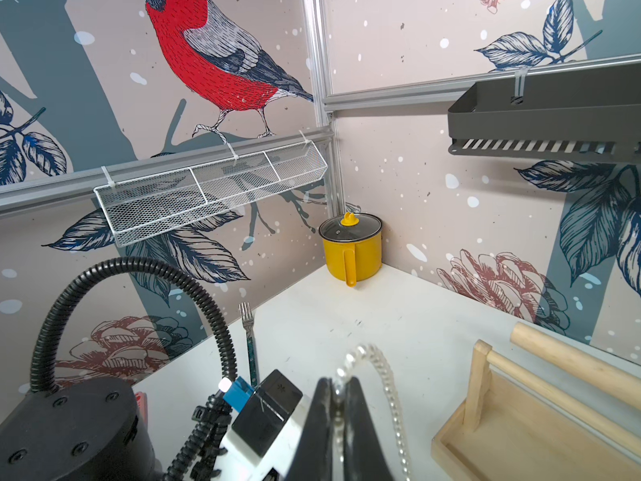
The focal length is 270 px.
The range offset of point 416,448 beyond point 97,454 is 22.4 cm.
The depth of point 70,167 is 46.9 cm.
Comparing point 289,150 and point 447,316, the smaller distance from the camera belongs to point 447,316.
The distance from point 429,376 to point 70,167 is 68.3 cm.
